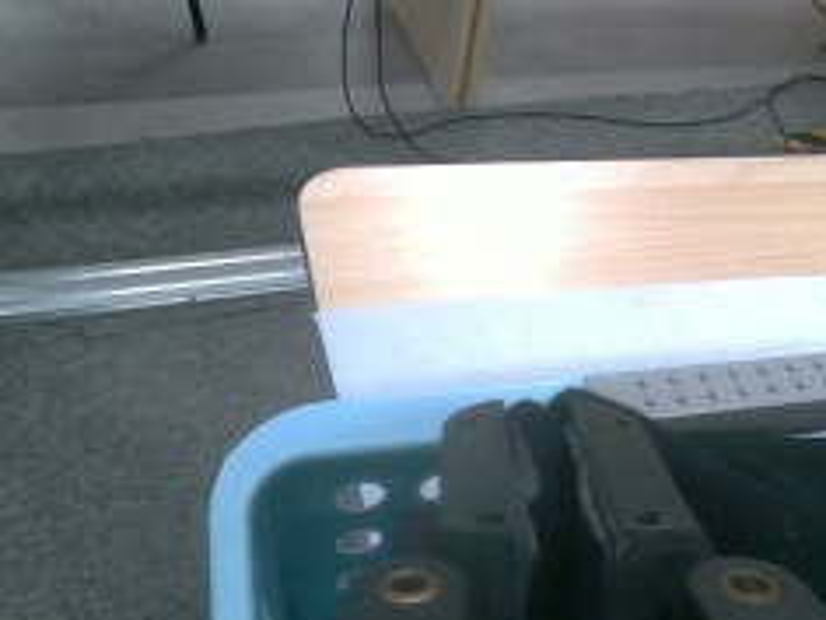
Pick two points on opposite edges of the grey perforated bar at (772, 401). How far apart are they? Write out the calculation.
Physical size ≈ 1.3 cm
Edges: (769, 358), (775, 428)
Size in pixels = √((775 − 769)² + (428 − 358)²) = 70 px
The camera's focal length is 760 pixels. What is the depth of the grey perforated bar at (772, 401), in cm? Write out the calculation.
Distance from the camera = focal length × physical size / size in pixels = 760 × 1.3 / 70 = 14.1 cm
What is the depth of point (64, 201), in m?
1.162
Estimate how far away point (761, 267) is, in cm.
32.9
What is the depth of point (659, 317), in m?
0.266
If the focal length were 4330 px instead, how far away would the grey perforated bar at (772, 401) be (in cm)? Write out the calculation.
Distance from the camera = focal length × physical size / size in pixels = 4330 × 1.3 / 70 = 80.4 cm
